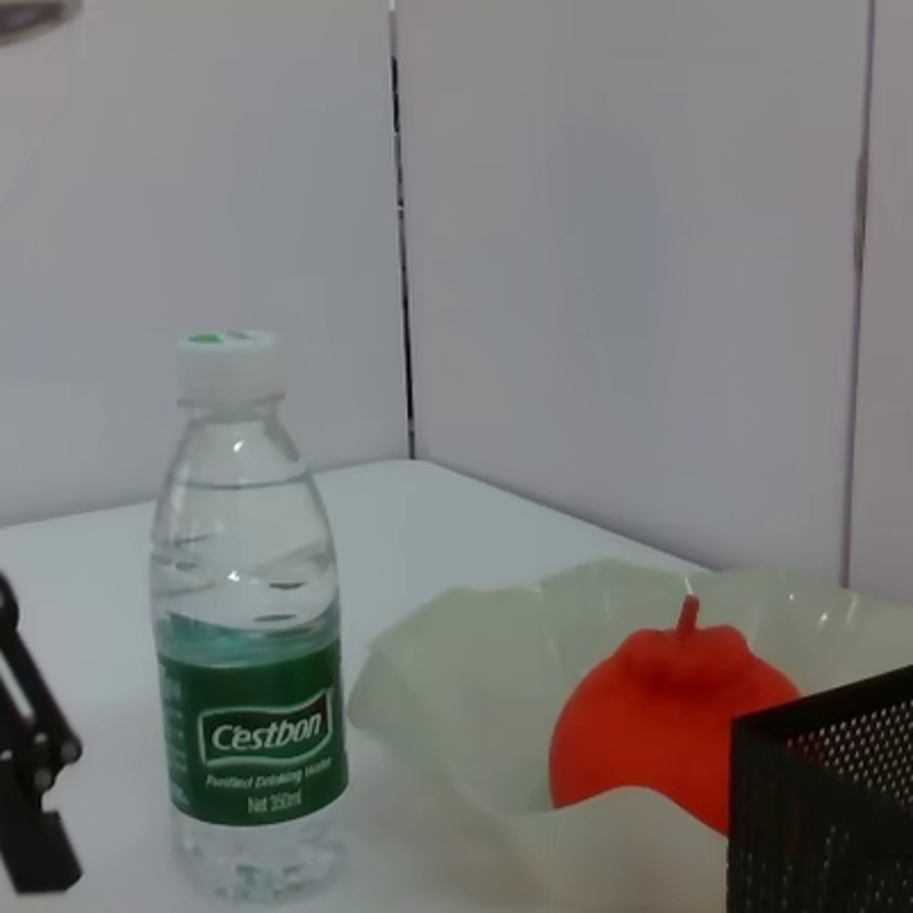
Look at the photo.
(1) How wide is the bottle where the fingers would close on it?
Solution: About 5.8 centimeters
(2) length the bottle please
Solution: About 17.9 centimeters
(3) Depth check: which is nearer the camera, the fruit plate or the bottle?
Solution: The bottle
